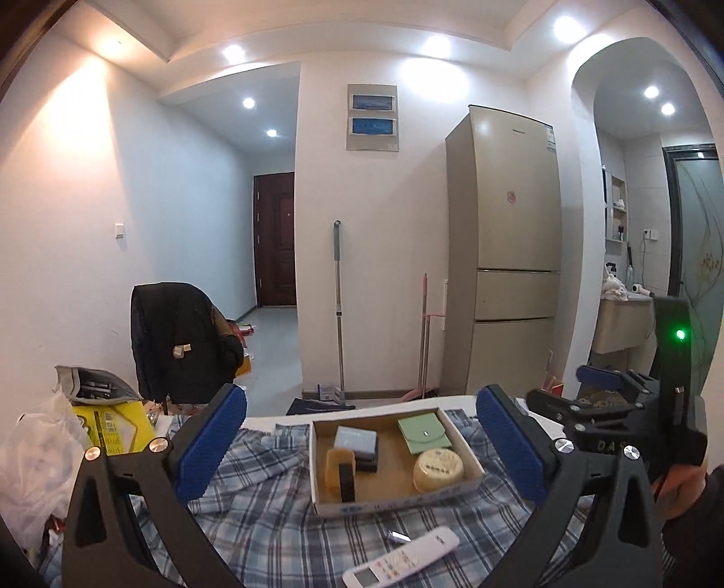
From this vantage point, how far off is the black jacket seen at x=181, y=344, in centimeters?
I'd estimate 121.1 centimeters.
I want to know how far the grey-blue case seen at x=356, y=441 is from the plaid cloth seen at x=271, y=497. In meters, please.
Roughly 0.163 meters.
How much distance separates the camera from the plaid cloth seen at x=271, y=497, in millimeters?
The depth is 319 millimeters.
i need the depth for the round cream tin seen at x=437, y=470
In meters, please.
Approximately 0.327 meters.
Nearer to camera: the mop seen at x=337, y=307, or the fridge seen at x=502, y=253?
That's the fridge.
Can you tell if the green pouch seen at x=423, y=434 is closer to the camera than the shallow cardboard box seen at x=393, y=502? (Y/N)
N
